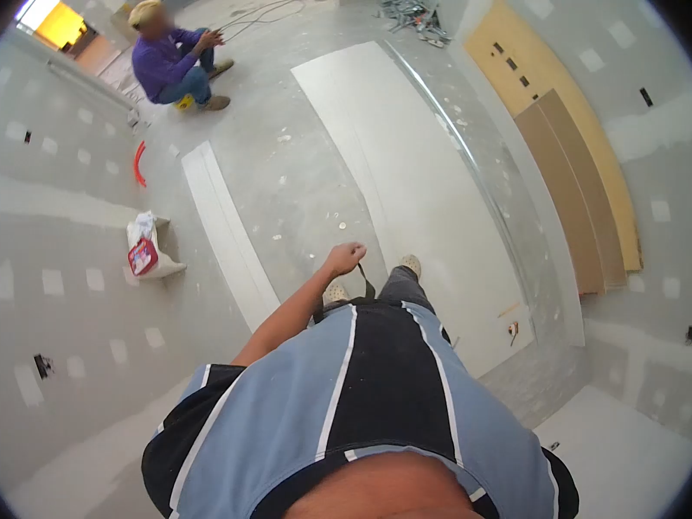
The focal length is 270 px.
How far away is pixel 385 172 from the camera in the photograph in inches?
55.31

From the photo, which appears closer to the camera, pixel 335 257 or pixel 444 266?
pixel 335 257

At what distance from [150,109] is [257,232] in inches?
54.88

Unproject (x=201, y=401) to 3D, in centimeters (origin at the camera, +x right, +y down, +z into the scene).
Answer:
(-13.7, 13.4, 19.9)

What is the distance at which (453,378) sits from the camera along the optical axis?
0.830 ft

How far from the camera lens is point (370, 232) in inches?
55.97

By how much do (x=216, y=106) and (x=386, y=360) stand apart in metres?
1.800

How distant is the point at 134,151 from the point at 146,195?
381 mm

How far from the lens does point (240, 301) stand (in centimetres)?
141.3

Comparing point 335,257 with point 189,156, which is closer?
point 335,257

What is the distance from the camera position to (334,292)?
4.480 ft

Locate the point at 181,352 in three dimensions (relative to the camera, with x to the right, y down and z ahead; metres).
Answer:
(-0.969, 0.546, 1.285)

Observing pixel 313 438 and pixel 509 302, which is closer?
pixel 313 438

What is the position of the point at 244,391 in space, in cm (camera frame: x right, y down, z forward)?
(-9.3, 12.0, 20.9)

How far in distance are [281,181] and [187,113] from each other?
920 mm

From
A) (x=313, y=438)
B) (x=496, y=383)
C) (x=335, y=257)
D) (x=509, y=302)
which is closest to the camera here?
(x=313, y=438)

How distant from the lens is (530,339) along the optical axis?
52.33 inches

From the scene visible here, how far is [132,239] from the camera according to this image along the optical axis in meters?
1.094

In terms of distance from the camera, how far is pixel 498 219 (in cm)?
139.2

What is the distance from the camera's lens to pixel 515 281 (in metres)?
1.370

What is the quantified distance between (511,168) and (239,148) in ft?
5.451

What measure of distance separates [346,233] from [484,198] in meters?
0.840

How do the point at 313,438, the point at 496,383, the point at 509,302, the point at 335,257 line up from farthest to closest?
the point at 509,302 → the point at 496,383 → the point at 335,257 → the point at 313,438
